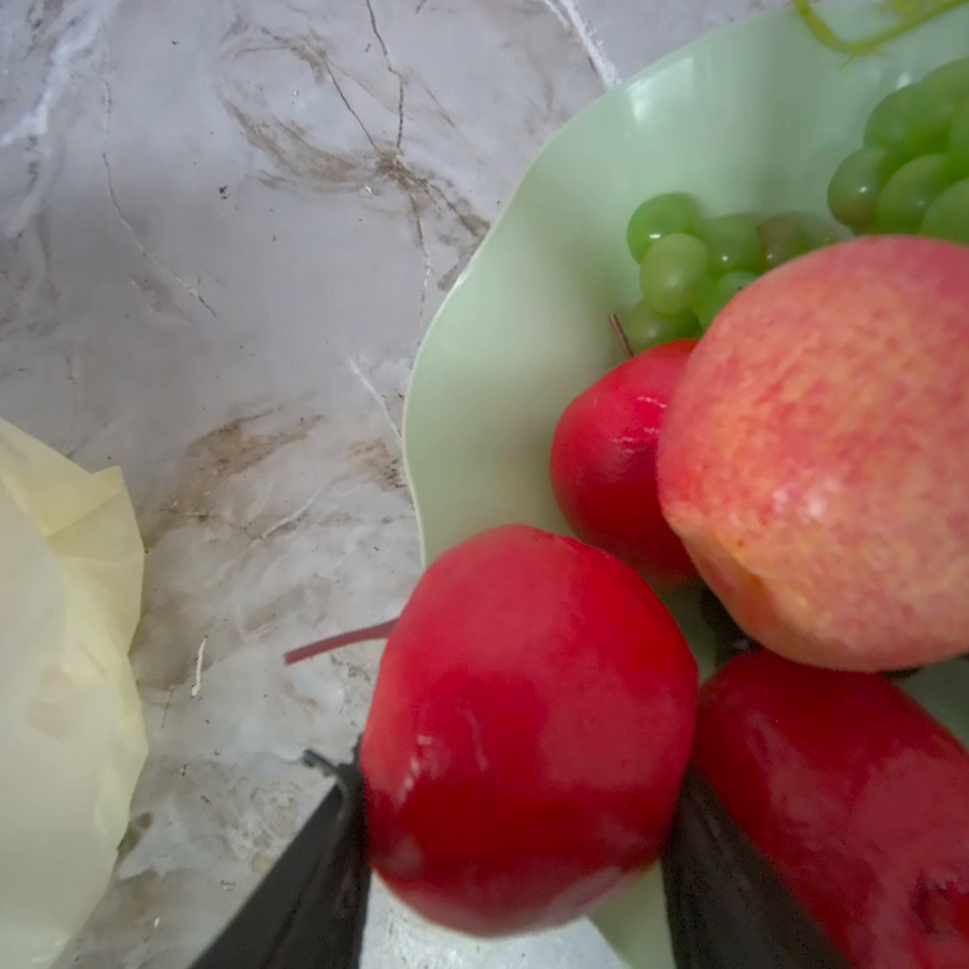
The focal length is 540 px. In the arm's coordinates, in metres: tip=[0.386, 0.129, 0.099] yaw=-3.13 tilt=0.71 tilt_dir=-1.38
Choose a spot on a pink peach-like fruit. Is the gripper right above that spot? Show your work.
Pink peach-like fruit: pixel (889, 453)
Going straight down, the gripper lands at: (522, 791)
Error right in the image ≈ 0.050 m
Error up in the image ≈ 0.045 m
Image right, in the arm's axes = (cos(yaw), sin(yaw)) = (cos(-3.13), sin(-3.13)) = (-1.000, -0.012)
Image up, in the arm's axes = (-sin(yaw), cos(yaw)) = (0.012, -1.000)
Move = error right × image right + error up × image up = 0.050 × (-1.000, -0.012) + 0.045 × (0.012, -1.000) = (-0.049, -0.046) m
Goal = tip + move = (0.386, 0.129) + (-0.049, -0.046) = (0.337, 0.083) m
Length of the move = √((-0.049)² + (-0.046)²) = 0.067 m
Lined up (within 0.02 m)? 0.067 ≥ 0.02, so no
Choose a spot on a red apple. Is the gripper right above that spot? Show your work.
Red apple: pixel (521, 729)
Going straight down, the gripper lands at: (522, 791)
Error right in the image ≈ 0.003 m
Error up in the image ≈ 0.013 m
Image right, in the arm's axes = (cos(yaw), sin(yaw)) = (cos(-3.13), sin(-3.13)) = (-1.000, -0.012)
Image up, in the arm's axes = (-sin(yaw), cos(yaw)) = (0.012, -1.000)
Move = error right × image right + error up × image up = 0.003 × (-1.000, -0.012) + 0.013 × (0.012, -1.000) = (-0.003, -0.013) m
Goal = tip + move = (0.386, 0.129) + (-0.003, -0.013) = (0.383, 0.116) m
Length of the move = √((-0.003)² + (-0.013)²) = 0.013 m
Lined up (within 0.02 m)? 0.013 < 0.02, so yes
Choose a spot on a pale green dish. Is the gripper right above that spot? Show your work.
Pale green dish: pixel (512, 277)
Going straight down, the gripper lands at: (522, 791)
Error right in the image ≈ -0.007 m
Error up in the image ≈ 0.106 m
Image right, in the arm's axes = (cos(yaw), sin(yaw)) = (cos(-3.13), sin(-3.13)) = (-1.000, -0.012)
Image up, in the arm's axes = (-sin(yaw), cos(yaw)) = (0.012, -1.000)
Move = error right × image right + error up × image up = -0.007 × (-1.000, -0.012) + 0.106 × (0.012, -1.000) = (0.008, -0.106) m
Goal = tip + move = (0.386, 0.129) + (0.008, -0.106) = (0.394, 0.023) m
Length of the move = √(0.008² + (-0.106)²) = 0.106 m
Lined up (within 0.02 m)? 0.106 ≥ 0.02, so no
